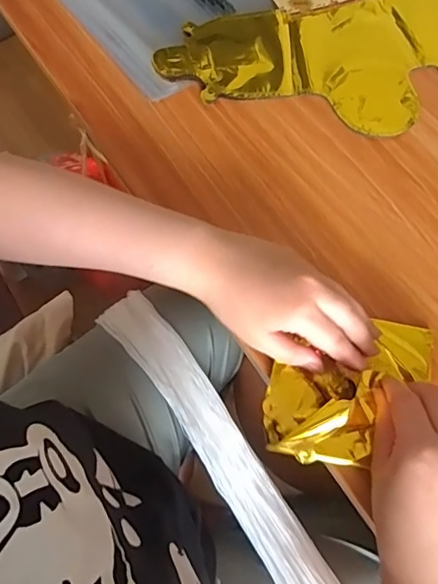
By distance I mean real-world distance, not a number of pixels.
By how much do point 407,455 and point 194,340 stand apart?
1.148 feet

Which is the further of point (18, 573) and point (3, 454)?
point (3, 454)

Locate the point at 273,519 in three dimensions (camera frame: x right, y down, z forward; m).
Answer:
(0.061, 0.244, 0.551)

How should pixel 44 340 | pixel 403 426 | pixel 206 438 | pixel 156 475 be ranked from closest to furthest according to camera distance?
pixel 403 426 < pixel 156 475 < pixel 206 438 < pixel 44 340

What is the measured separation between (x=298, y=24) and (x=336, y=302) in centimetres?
35.0

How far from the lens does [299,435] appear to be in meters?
0.361

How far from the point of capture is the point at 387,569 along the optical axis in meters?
0.319

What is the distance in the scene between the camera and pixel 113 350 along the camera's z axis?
600 millimetres

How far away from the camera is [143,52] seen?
482 millimetres

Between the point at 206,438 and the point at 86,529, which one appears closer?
the point at 86,529

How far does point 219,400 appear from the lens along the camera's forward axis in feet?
1.971

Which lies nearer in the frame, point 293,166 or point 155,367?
point 293,166

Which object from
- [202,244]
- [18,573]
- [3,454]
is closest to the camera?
[18,573]

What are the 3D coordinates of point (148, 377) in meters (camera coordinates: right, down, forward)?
(-0.082, 0.099, 0.586)

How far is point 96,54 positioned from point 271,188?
9.64 inches

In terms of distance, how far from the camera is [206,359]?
2.067 feet

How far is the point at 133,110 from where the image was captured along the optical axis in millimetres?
478

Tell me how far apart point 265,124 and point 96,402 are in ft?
1.207

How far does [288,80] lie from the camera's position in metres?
0.496

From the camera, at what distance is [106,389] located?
583 mm

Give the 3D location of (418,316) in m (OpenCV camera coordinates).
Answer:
(0.172, 0.020, 0.409)

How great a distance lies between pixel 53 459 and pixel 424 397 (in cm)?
25.2

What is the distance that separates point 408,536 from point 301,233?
0.246 metres
